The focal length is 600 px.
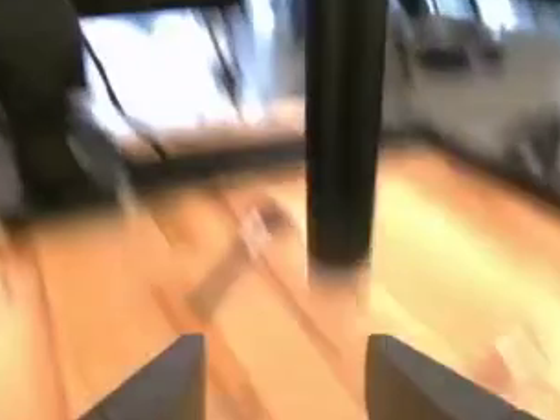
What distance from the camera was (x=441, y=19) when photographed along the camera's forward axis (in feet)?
14.907

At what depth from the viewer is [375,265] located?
0.412 m

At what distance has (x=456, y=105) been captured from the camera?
3513mm

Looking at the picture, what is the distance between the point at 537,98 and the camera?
362.0 cm

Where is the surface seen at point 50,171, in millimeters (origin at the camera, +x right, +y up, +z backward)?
(-187, 31, -478)

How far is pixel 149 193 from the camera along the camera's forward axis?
0.517m

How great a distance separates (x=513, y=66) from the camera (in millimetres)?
4205

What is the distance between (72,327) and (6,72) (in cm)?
20.2

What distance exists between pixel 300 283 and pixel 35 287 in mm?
176

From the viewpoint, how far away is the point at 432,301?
0.374 metres

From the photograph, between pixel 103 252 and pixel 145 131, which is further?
pixel 145 131

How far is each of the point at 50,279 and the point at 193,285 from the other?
9.9 centimetres

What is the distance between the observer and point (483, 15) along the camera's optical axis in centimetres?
462.8

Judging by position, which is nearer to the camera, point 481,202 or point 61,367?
point 61,367

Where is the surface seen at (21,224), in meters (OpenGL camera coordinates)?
(-0.207, -0.012, -0.464)

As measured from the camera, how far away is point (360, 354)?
0.328m

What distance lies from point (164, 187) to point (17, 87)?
146mm

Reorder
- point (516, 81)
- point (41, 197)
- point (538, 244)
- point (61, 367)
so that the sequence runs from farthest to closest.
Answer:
point (516, 81), point (41, 197), point (538, 244), point (61, 367)

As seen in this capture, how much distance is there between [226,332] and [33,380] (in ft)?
0.359

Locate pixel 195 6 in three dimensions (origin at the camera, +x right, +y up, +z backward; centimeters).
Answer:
(-12.5, 29.5, -89.0)

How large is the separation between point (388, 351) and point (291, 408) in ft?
0.681

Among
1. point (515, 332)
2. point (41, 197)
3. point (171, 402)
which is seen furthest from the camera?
point (41, 197)

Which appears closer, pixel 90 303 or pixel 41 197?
pixel 90 303
